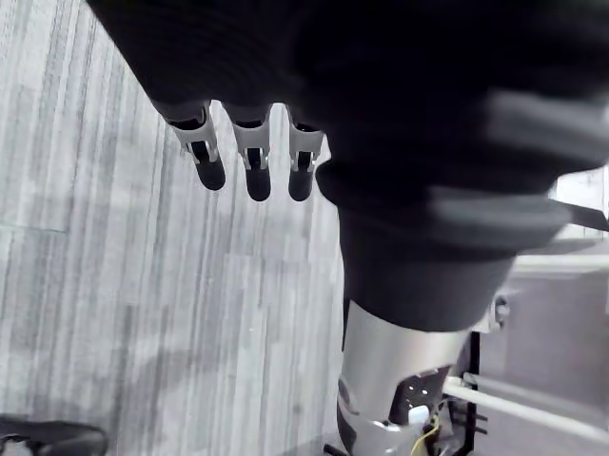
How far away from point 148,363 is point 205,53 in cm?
66.5

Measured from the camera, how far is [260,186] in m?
0.18

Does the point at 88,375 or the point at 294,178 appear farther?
the point at 88,375

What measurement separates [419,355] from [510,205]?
0.192ft

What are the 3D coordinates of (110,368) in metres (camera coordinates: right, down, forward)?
(-0.374, 0.246, 0.536)

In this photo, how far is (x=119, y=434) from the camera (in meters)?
0.54

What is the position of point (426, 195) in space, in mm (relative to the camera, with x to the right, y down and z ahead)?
(26, -9, 65)

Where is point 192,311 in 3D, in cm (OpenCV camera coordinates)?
(-26.3, 16.6, 63.8)

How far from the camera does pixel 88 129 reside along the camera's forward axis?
51.8 centimetres

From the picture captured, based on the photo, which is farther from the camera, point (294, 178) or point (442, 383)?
point (294, 178)

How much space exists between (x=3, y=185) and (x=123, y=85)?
0.27m

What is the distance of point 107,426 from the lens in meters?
0.53

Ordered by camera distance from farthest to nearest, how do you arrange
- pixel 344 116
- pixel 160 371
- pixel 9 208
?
pixel 160 371 > pixel 9 208 > pixel 344 116

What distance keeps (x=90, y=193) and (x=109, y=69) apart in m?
0.23

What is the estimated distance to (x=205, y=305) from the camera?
0.66 metres

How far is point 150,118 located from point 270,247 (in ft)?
1.29

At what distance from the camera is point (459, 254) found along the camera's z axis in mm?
74

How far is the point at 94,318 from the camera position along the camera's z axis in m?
0.52

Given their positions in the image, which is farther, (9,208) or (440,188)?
(9,208)

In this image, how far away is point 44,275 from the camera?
0.48 metres

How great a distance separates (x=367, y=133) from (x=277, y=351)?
0.81 metres

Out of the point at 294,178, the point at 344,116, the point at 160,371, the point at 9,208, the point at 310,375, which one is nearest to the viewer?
the point at 344,116

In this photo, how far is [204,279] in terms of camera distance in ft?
2.15
